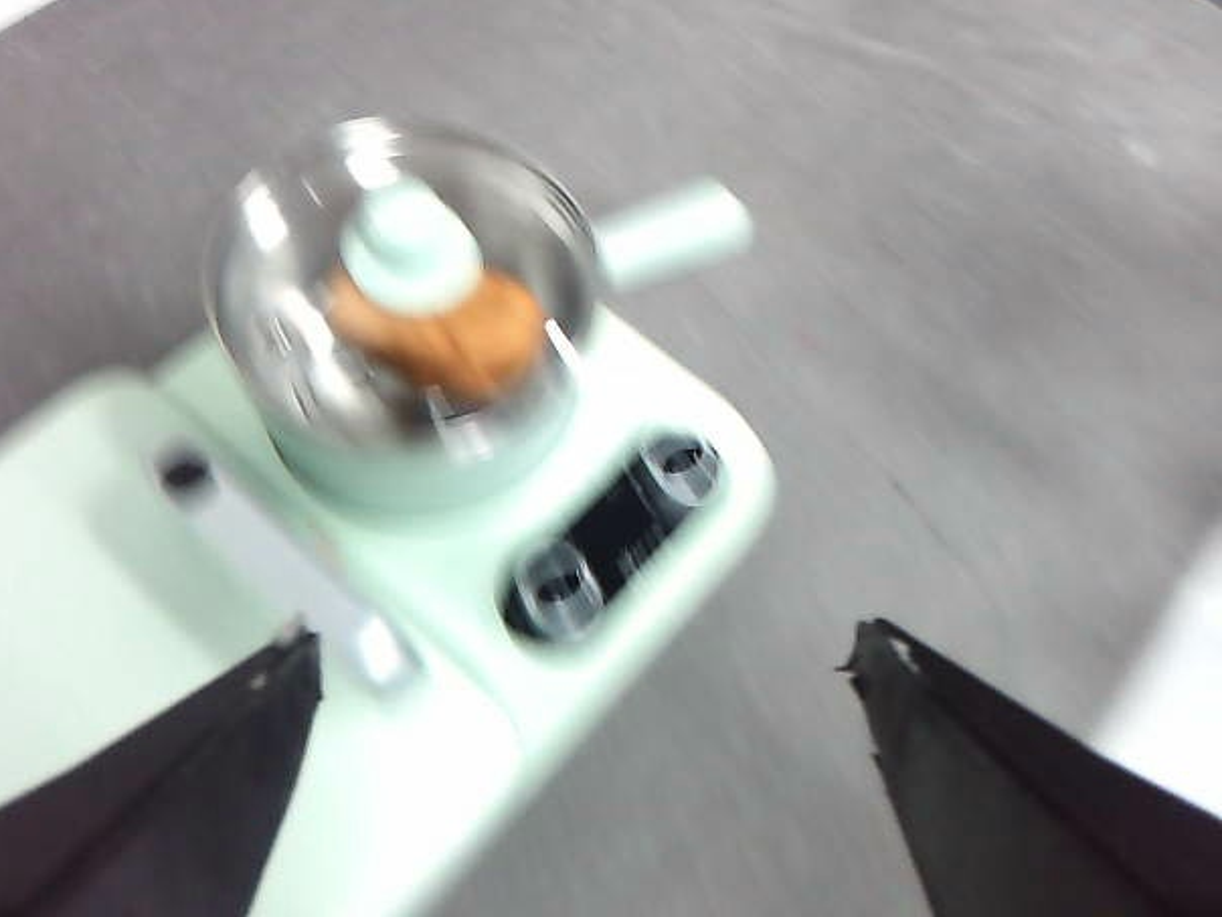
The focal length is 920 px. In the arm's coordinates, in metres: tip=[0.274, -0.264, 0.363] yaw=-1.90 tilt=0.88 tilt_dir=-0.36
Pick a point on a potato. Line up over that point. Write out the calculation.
Potato: at (433, 330)
Where the gripper would land: (565, 869)
Error right in the image ≈ -0.056 m
Error up in the image ≈ 0.177 m
Image right, in the arm's axes = (cos(yaw), sin(yaw)) = (cos(-1.90), sin(-1.90)) = (-0.323, -0.946)
Image up, in the arm's axes = (-sin(yaw), cos(yaw)) = (0.946, -0.323)
Move = error right × image right + error up × image up = -0.056 × (-0.323, -0.946) + 0.177 × (0.946, -0.323) = (0.186, -0.004) m
Target = tip + move = (0.274, -0.264) + (0.186, -0.004) = (0.460, -0.268) m
Length of the move = √(0.186² + (-0.004)²) = 0.186 m
Lined up already (within 0.02 m)? 0.186 ≥ 0.02, so no
